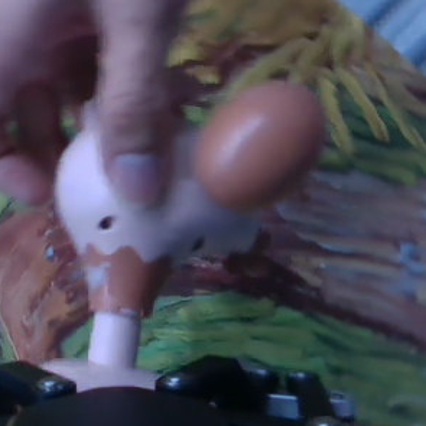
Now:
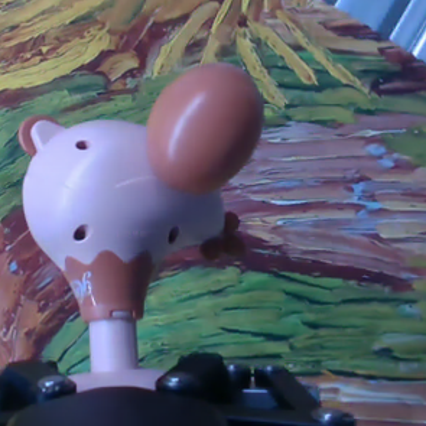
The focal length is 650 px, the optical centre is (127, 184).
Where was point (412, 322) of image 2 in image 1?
out of view
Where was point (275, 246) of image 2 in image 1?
[313, 287]
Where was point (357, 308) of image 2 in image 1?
[381, 364]
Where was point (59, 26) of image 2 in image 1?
hidden
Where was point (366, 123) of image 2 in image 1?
out of view
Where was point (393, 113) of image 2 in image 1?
out of view
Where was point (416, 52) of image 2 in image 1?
out of view
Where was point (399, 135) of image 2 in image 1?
out of view
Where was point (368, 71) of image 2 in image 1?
out of view
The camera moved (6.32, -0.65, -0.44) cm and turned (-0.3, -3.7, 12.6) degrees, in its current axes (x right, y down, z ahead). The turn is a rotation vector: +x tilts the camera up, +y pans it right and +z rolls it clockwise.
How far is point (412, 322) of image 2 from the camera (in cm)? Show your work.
In image 1: out of view, so can't triangulate
Estimated depth ~ 39.9 cm
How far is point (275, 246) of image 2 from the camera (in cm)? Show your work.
In image 1: (313, 287)
Lens distortion: small
Without the rotation = (313, 287) rotated by (0.3, 3.7, -12.6) degrees = (377, 237)
Disparity in x = 377 - 275 = 102 px
Pixels from centre = 377 - 127 = 250 px
Depth = (focal length * move right - pixels from centre * move ahead) / disparity = (650 * 6.32 - 250 * (-0.44)) / 102 = (4108 - (-110)) / 102 = 4218 / 102 = 41.4 cm
